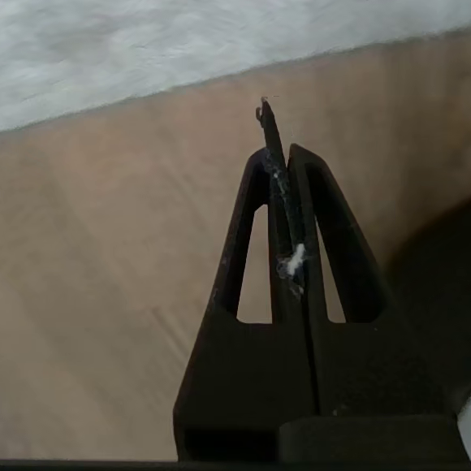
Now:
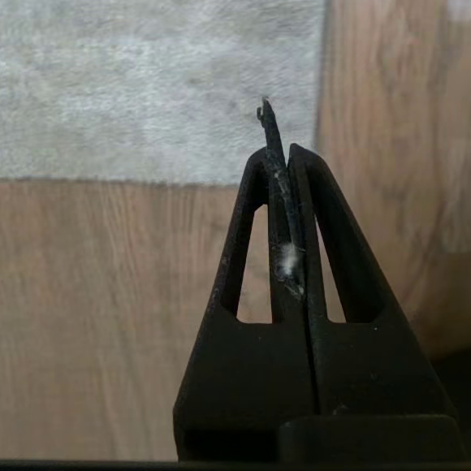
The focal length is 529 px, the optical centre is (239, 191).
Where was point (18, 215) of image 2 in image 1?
[241, 113]
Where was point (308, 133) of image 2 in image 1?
out of view
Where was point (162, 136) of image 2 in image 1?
out of view
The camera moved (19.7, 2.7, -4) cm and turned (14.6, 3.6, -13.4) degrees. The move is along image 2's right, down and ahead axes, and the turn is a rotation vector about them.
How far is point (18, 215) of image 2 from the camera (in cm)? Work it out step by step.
Same point in image 1: (241, 113)
Lens distortion: small
Corrected for the turn = (241, 113) rotated by (-14.6, -3.6, 13.4) degrees = (210, 246)
Parallax in x = 210 − 18 = 192 px
Pixels from centre = 210 − 239 = -29 px
Depth = (focal length × move right − pixels from centre × move ahead) / parallax = (529 × 19.7 − (-29) × (-4)) / 192 = (10421.3 − 116) / 192 = 10305.3 / 192 = 53.7 cm
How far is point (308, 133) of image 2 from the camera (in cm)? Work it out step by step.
Same point in image 1: out of view, so can't triangulate
Depth by eye ≈ 47.7 cm
